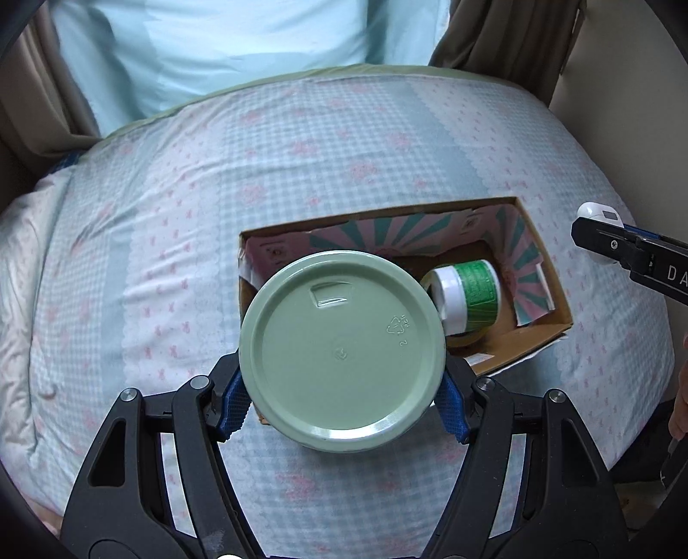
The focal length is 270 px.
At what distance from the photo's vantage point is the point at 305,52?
2.289 ft

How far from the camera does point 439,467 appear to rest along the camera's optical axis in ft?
0.724

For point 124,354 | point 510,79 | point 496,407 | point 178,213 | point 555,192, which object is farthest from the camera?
point 510,79

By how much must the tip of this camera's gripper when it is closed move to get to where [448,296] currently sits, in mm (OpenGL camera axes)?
(92, 5, -89)

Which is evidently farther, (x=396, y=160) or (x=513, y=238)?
(x=396, y=160)

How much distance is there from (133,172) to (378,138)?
515 mm

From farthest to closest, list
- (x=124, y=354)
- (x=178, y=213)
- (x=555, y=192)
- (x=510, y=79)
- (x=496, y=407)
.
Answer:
(x=510, y=79) → (x=555, y=192) → (x=178, y=213) → (x=124, y=354) → (x=496, y=407)

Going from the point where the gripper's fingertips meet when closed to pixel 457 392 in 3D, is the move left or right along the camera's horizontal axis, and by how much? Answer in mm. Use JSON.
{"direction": "right", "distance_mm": 36}

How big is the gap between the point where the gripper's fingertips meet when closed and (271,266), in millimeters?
174

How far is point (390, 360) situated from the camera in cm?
7.7

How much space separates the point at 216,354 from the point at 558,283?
39.9cm

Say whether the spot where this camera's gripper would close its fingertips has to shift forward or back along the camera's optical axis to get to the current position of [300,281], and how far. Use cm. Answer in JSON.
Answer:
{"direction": "back", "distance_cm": 4.6}

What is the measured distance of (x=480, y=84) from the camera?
0.539 metres

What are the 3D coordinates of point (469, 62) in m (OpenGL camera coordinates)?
(0.396, 0.632, -0.587)

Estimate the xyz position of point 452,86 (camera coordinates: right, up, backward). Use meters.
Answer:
(0.275, 0.449, -0.526)

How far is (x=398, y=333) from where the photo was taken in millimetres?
79

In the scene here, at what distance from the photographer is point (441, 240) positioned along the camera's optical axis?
0.983ft

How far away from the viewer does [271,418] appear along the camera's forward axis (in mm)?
69

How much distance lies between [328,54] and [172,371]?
0.991 meters

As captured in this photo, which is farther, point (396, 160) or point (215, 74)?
point (215, 74)

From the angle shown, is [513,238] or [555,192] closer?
[513,238]

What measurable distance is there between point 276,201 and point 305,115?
0.214 m

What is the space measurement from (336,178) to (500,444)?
0.385 meters

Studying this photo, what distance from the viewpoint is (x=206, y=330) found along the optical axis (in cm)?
29.0

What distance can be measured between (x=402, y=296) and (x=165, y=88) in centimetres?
106.6

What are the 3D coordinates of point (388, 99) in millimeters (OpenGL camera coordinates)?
(94, 347, -484)

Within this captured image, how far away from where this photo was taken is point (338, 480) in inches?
8.55
